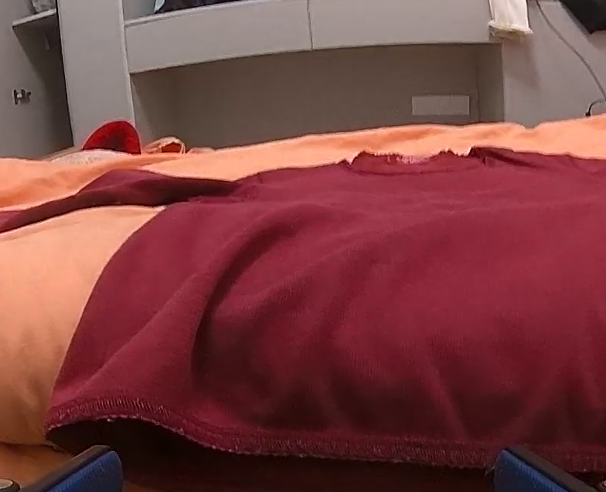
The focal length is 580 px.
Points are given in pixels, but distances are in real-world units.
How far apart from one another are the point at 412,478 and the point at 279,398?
0.071 m

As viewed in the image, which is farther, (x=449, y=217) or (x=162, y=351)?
(x=449, y=217)

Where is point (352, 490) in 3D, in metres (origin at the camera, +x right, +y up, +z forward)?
(0.022, -0.110, 0.244)

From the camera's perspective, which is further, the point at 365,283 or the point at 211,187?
the point at 211,187

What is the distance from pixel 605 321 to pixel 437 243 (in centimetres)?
9.7

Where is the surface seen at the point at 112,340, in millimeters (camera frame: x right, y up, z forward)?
(-86, -41, 250)

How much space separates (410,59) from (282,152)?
1.860 m

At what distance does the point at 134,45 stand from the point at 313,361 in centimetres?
207.9

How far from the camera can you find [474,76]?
241.5 cm

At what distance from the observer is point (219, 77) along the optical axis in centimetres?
252.1

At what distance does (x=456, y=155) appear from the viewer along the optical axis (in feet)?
2.151

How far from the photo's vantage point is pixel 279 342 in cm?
25.9

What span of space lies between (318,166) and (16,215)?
1.125 feet

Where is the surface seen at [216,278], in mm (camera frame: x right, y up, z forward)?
(-41, -15, 272)

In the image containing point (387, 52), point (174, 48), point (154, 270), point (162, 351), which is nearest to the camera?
point (162, 351)

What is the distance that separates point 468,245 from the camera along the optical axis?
30.2cm

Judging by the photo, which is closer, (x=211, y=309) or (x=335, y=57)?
(x=211, y=309)

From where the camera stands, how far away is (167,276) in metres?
0.279

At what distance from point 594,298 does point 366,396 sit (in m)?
0.122

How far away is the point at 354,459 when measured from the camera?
0.238m

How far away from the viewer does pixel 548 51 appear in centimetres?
185.5

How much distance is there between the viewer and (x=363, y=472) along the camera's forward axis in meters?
0.247

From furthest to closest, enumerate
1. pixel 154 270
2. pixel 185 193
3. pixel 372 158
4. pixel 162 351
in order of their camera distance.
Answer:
pixel 372 158
pixel 185 193
pixel 154 270
pixel 162 351
